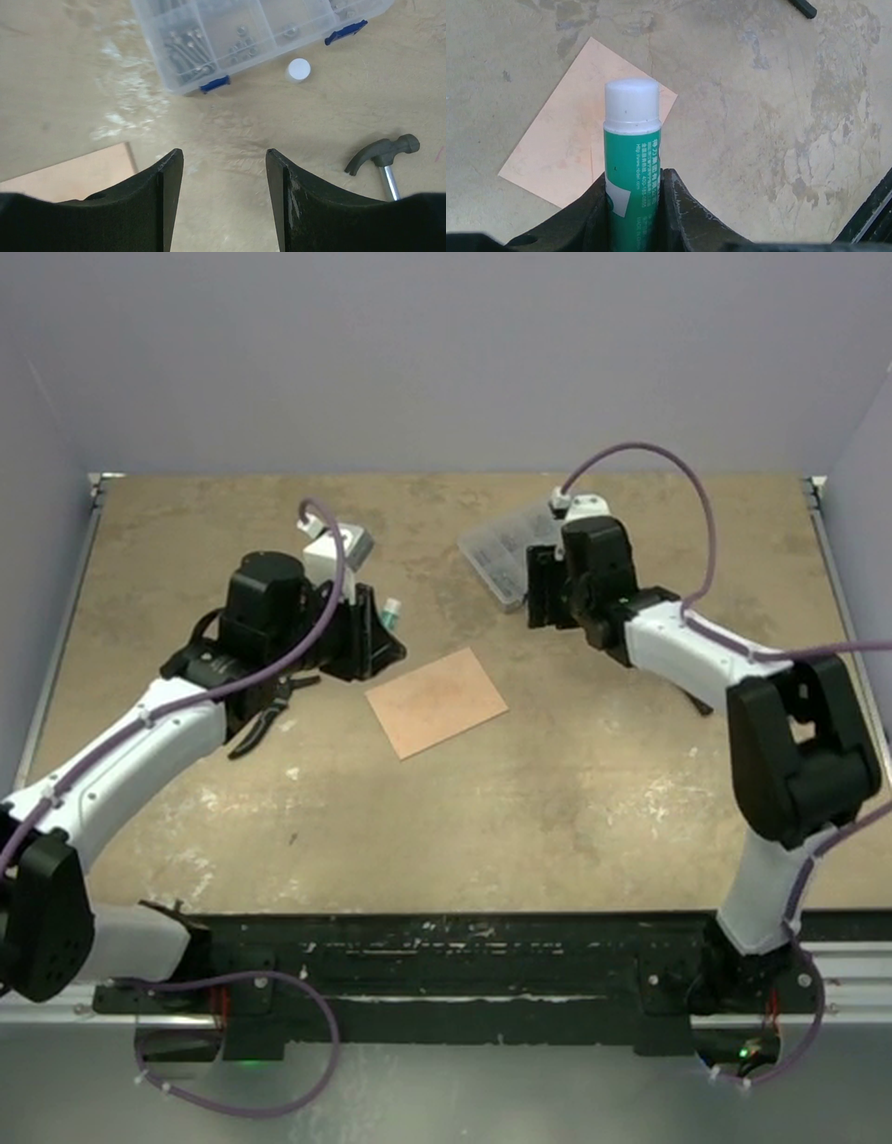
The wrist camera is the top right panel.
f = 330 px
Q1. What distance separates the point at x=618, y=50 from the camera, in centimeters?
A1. About 34.4 centimeters from the camera.

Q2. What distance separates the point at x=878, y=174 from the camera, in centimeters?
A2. About 48.7 centimeters from the camera.

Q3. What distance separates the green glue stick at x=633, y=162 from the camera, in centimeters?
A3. About 10.4 centimeters from the camera.

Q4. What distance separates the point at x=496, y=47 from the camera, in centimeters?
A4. About 29.3 centimeters from the camera.

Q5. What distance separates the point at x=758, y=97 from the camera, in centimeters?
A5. About 41.4 centimeters from the camera.

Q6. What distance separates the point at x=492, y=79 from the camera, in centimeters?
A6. About 28.7 centimeters from the camera.

